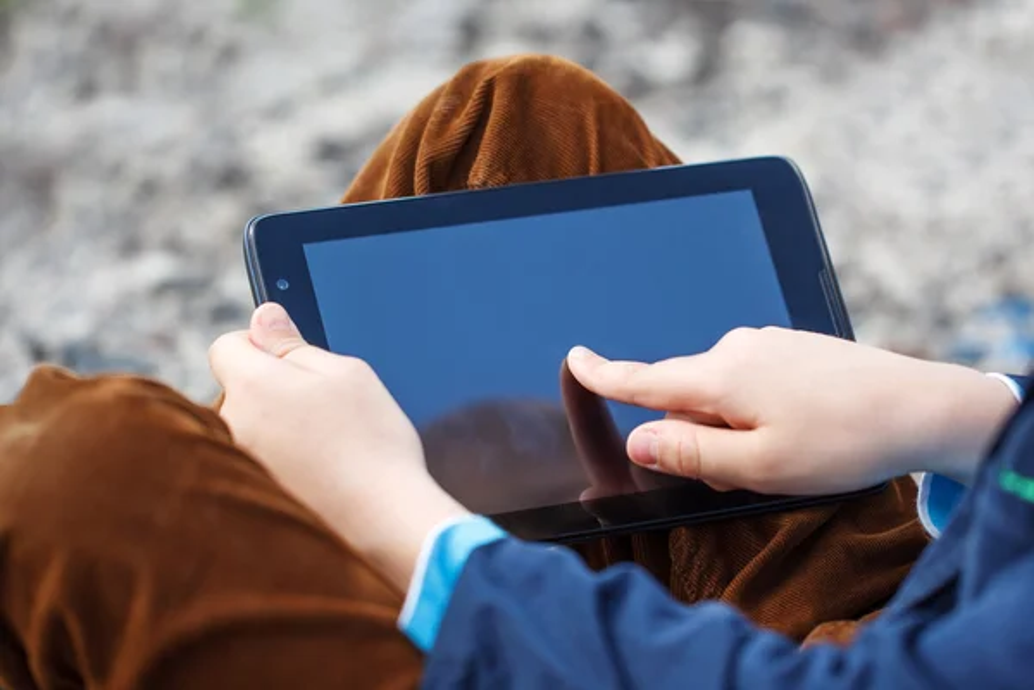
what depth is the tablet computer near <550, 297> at 32.5 inches
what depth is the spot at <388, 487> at 27.4 inches
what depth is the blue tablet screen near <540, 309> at 32.3 inches
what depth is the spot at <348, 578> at 26.0 inches
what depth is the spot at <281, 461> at 27.9 inches
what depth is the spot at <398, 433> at 28.3 inches
